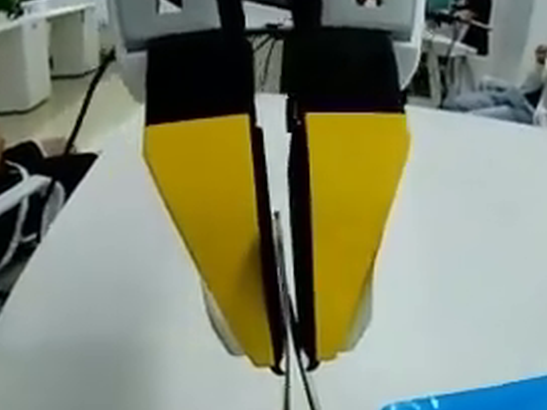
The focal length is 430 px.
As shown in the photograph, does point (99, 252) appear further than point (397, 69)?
Yes

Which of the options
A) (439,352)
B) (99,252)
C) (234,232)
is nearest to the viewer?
(234,232)

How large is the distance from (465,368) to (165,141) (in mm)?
250

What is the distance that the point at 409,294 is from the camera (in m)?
0.31

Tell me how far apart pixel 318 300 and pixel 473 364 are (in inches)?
9.01

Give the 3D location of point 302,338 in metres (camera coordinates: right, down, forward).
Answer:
(0.005, 0.026, 0.080)

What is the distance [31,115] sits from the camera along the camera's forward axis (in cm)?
286.1

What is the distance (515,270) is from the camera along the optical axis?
0.34 metres

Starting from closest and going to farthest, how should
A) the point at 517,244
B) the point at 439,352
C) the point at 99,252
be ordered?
the point at 439,352, the point at 99,252, the point at 517,244

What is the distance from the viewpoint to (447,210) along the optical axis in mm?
428

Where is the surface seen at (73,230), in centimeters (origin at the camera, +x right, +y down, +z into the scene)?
(-18.2, 2.0, 35.5)

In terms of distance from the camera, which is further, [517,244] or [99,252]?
[517,244]

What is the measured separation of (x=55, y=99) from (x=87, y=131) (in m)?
1.03

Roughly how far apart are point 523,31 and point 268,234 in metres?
5.07

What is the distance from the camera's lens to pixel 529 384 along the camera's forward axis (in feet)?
0.57

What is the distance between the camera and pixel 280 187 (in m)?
0.44

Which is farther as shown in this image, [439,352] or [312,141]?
[439,352]

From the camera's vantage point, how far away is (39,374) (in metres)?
0.22

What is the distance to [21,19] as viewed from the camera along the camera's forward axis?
2.77 m

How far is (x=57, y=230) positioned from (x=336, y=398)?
0.28 metres

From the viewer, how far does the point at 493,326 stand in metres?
0.28

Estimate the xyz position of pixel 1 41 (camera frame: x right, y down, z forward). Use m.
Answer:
(-2.163, -1.315, 2.672)

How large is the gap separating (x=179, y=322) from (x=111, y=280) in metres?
0.07
